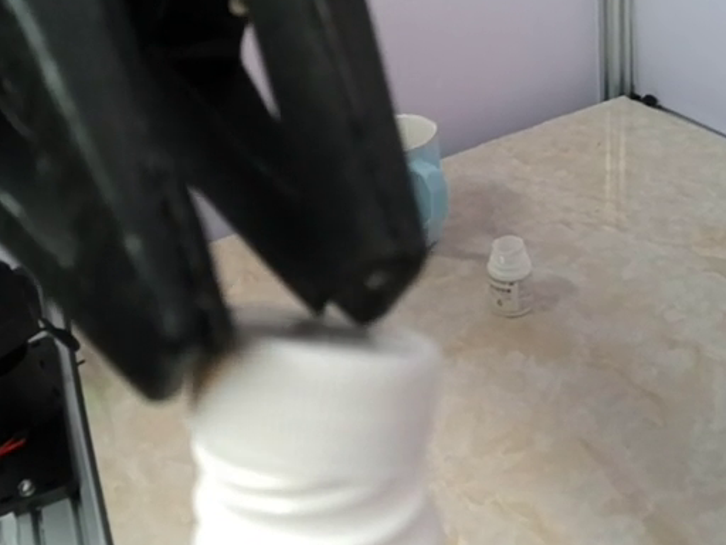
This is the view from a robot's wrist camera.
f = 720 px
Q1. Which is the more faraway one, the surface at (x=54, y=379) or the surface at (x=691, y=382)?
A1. the surface at (x=54, y=379)

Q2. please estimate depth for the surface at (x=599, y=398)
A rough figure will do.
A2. 48 cm

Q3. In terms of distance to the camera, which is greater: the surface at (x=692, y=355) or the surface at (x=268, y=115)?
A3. the surface at (x=692, y=355)

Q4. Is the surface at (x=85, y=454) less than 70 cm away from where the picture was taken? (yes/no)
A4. yes

